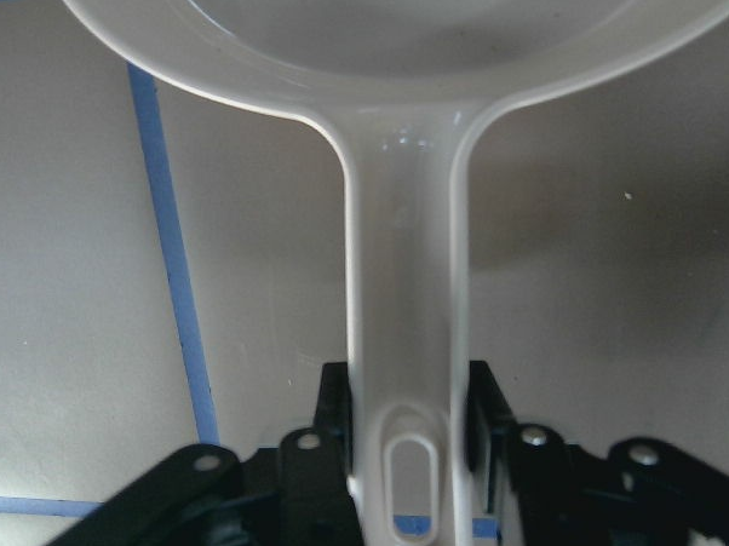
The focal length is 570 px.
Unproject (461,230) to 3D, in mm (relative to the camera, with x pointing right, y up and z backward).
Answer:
(26, 11, -150)

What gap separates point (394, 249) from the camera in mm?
153

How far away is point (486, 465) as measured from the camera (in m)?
0.124

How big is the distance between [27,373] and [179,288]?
90 mm

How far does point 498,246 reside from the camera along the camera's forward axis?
0.215 metres

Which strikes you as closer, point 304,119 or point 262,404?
point 304,119

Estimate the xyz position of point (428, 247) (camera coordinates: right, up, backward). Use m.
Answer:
(0.017, 0.007, -0.152)

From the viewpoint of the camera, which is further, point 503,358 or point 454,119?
point 503,358

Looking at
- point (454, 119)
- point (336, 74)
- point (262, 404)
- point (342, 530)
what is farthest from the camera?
point (262, 404)

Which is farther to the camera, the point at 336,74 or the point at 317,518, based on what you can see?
the point at 336,74

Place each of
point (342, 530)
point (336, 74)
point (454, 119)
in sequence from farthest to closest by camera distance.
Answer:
point (336, 74) → point (454, 119) → point (342, 530)

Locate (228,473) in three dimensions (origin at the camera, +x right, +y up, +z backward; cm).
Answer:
(-2.4, -3.5, -10.0)

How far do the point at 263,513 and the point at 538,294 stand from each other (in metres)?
0.149

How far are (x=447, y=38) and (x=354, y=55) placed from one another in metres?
0.032

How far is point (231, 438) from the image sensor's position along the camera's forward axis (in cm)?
25.6

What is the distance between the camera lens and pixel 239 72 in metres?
0.179

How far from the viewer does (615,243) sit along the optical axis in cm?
21.0

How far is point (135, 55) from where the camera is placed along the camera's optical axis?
0.156 meters

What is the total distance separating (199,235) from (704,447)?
22.1 cm

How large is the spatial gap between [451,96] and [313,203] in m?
0.082

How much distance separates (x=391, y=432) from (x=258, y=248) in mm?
104

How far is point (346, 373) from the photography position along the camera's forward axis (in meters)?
0.150

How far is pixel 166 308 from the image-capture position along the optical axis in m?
0.242
